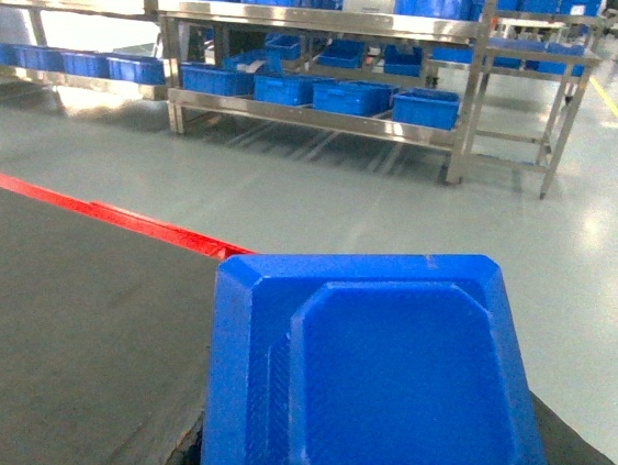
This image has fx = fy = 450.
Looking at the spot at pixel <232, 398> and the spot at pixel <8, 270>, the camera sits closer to the spot at pixel <232, 398>.
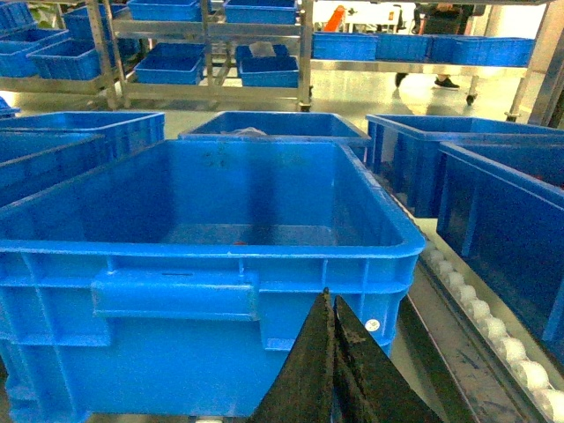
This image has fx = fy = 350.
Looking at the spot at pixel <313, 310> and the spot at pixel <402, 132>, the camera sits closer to the spot at pixel <313, 310>.
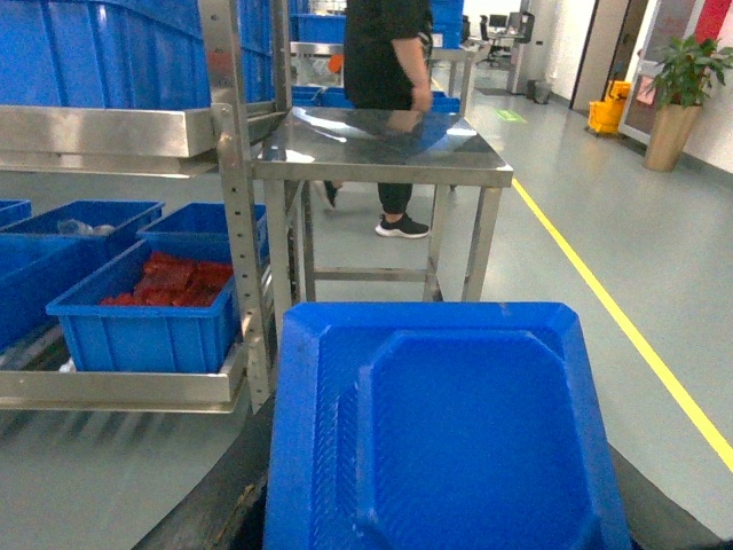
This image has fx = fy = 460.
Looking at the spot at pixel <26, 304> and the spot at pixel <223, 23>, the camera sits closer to the spot at pixel <223, 23>.
